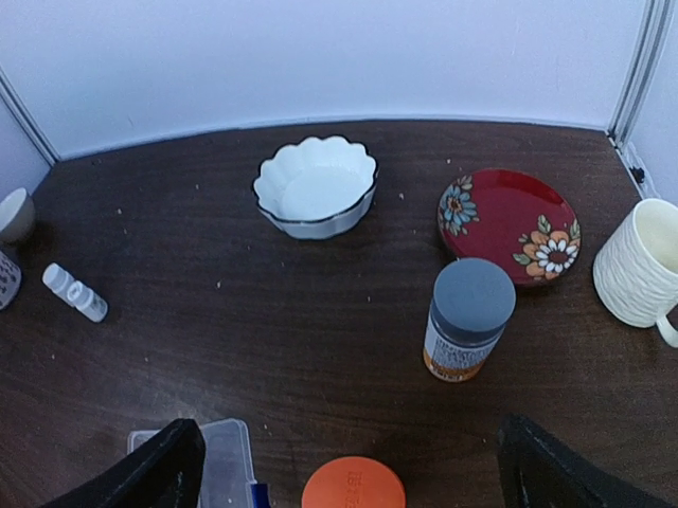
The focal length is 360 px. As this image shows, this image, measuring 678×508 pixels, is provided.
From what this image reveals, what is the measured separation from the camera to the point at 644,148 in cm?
41.0

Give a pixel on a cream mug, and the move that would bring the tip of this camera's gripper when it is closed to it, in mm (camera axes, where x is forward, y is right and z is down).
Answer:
(641, 265), offset (137, 247, -43)

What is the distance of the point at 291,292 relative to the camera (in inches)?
13.75

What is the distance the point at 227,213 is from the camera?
42.9cm

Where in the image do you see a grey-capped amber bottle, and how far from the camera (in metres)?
(467, 319), 0.195 metres

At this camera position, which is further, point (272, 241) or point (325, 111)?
point (325, 111)

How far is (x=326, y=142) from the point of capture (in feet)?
1.370

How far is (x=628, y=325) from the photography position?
0.271 meters

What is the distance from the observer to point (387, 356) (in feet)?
0.980

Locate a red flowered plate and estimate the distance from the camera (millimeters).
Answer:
(510,224), 353 millimeters

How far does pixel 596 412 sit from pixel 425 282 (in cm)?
20.4

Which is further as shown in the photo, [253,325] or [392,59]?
[392,59]

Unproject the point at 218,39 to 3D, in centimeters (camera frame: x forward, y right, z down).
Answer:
(45.2, -18.8, -31.7)

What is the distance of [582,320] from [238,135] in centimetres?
52.5

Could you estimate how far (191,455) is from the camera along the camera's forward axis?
88 millimetres

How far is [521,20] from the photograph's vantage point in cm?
37.4

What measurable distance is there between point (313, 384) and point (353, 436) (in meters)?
0.057

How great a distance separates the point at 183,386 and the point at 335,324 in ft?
0.519

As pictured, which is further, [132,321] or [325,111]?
[325,111]

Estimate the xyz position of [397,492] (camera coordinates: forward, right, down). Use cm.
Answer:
(14.5, 2.6, 11.7)
